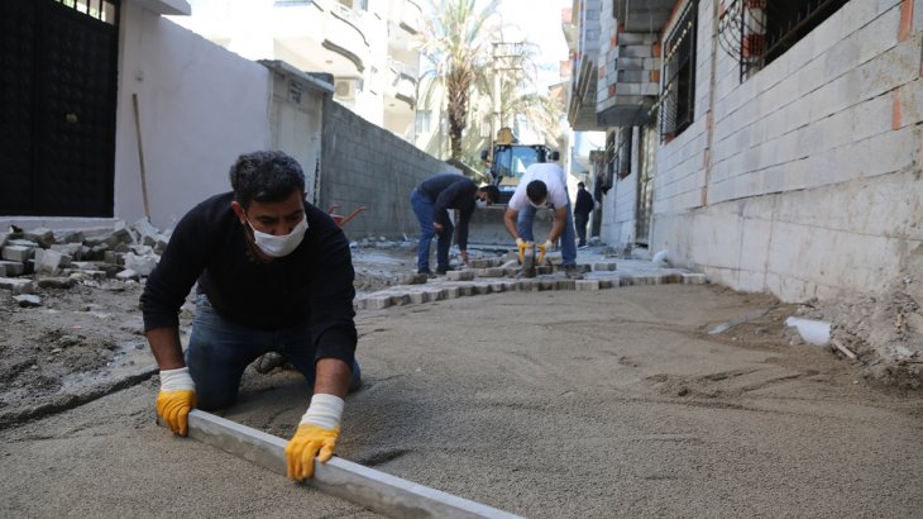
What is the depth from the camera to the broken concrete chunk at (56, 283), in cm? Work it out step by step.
Opposite edges: (36, 282), (77, 282)
Real size across the view ≈ 30.0 cm
Size in the image = 77 - 36 = 41 px
Focal length ≈ 630 px
Depth = focal length * real size / size in the image = 630 * 30.0 / 41 = 461.0 cm
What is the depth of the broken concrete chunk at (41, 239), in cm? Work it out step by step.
Opposite edges: (26, 237), (55, 237)
Real size across the view ≈ 24.8 cm
Size in the image = 55 - 26 = 29 px
Depth = focal length * real size / size in the image = 630 * 24.8 / 29 = 538.8 cm
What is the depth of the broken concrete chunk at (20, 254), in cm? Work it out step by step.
Opposite edges: (0, 251), (34, 254)
Real size across the view ≈ 26.6 cm
Size in the image = sqrt((34 - 0)^2 + (254 - 251)^2) = 34 px
Depth = focal length * real size / size in the image = 630 * 26.6 / 34 = 492.9 cm
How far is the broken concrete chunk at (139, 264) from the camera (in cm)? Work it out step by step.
Opposite edges: (123, 257), (159, 259)
Real size across the view ≈ 32.4 cm
Size in the image = sqrt((159 - 123)^2 + (259 - 257)^2) = 36 px
Depth = focal length * real size / size in the image = 630 * 32.4 / 36 = 567.0 cm
